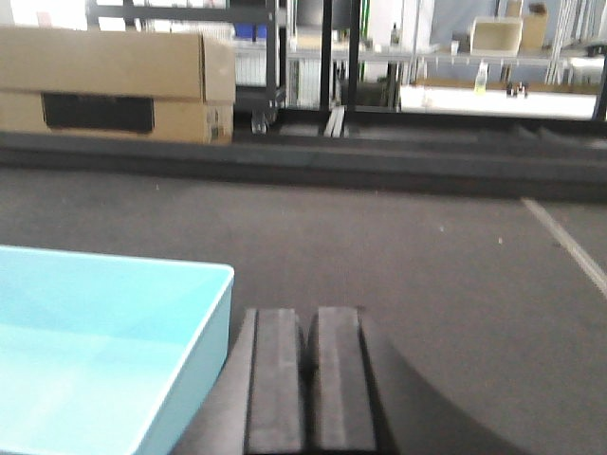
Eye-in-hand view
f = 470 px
Question: Identify the one closer to the camera: the spot at x=303, y=240 or the spot at x=12, y=370.
A. the spot at x=12, y=370
B. the spot at x=303, y=240
Answer: A

Question: Identify the one closer to the camera: the spot at x=198, y=362 or the spot at x=570, y=157.
A. the spot at x=570, y=157
B. the spot at x=198, y=362
Answer: B

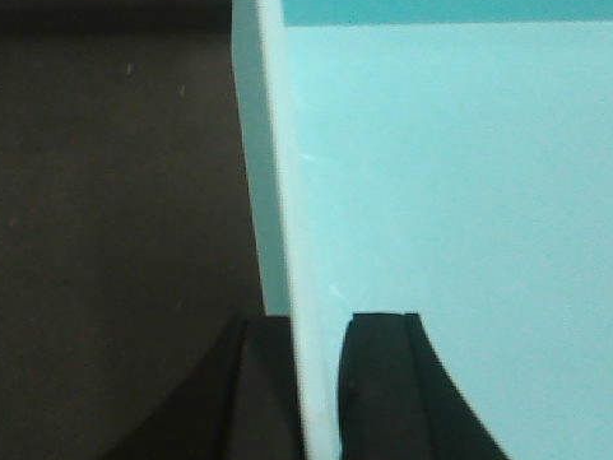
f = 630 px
Question: Identify the one closer to the camera: the spot at x=309, y=452 or the spot at x=148, y=91.
A. the spot at x=309, y=452
B. the spot at x=148, y=91
Answer: A

Question: Identify the one closer to the camera: the spot at x=163, y=252 or the spot at x=478, y=180.
A. the spot at x=163, y=252
B. the spot at x=478, y=180
Answer: B

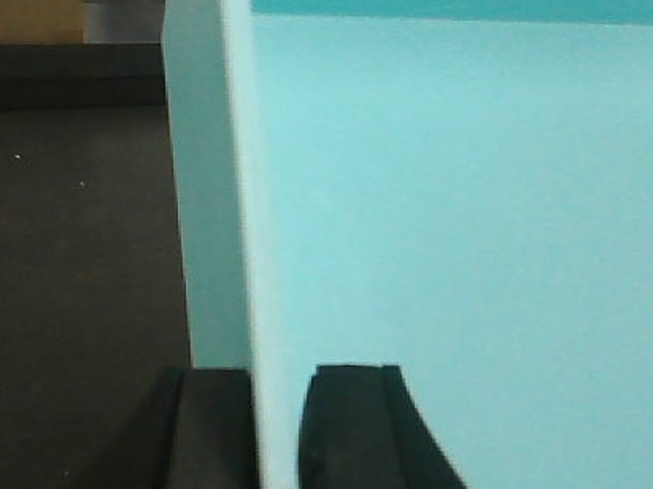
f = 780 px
Question: Identify the one closer to the camera: the spot at x=348, y=448 or the spot at x=15, y=302.
A. the spot at x=348, y=448
B. the spot at x=15, y=302
Answer: A

Question: Identify the one closer to the camera: the spot at x=251, y=331 or the spot at x=413, y=118.
A. the spot at x=251, y=331
B. the spot at x=413, y=118
Answer: A

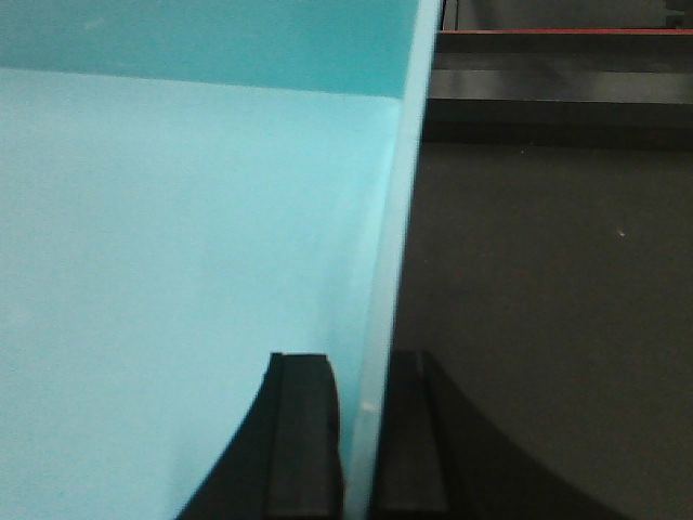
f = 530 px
Question: Identify the one closer to the camera: the spot at x=252, y=121 or the spot at x=509, y=471.
A. the spot at x=509, y=471
B. the spot at x=252, y=121
Answer: A

